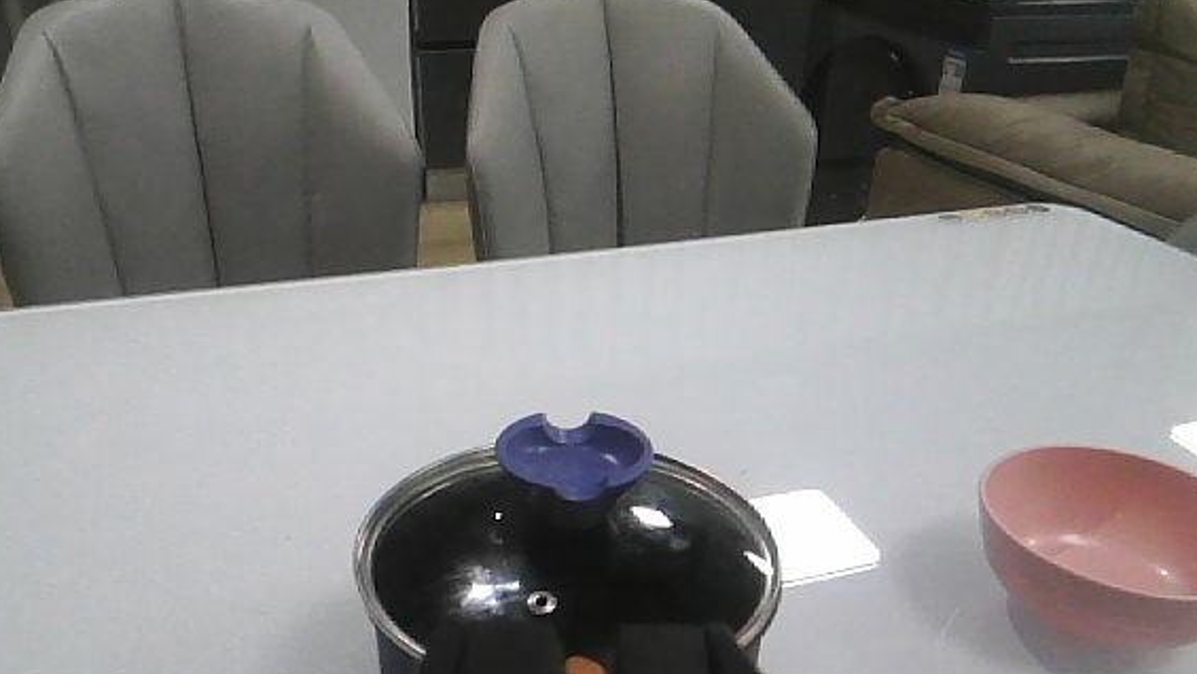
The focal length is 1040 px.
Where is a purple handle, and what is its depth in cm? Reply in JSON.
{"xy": [590, 460], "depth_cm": 41.1}
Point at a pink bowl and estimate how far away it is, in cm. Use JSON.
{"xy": [1136, 556], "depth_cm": 55.0}
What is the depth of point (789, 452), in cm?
67.1
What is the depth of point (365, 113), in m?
1.262
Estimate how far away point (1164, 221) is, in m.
1.419
